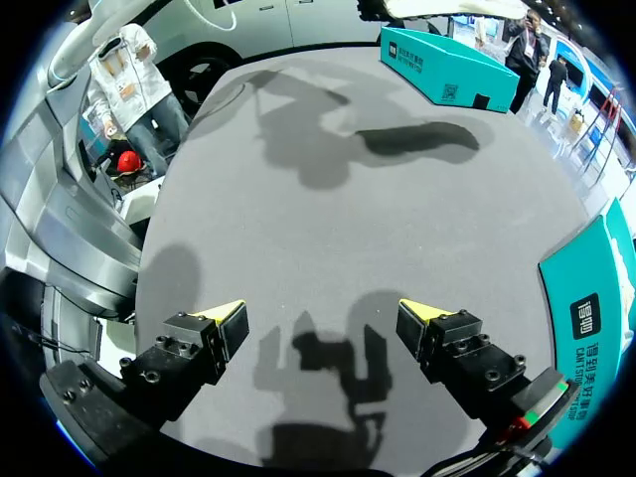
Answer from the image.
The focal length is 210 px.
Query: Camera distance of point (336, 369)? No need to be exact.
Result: Maybe 17 cm.
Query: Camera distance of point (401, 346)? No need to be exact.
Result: Maybe 18 cm.
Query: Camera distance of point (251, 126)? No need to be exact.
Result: Maybe 38 cm.
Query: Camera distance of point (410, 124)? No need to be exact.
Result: Maybe 34 cm.
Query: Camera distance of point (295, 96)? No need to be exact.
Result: Maybe 43 cm.
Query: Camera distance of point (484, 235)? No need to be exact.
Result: Maybe 22 cm.
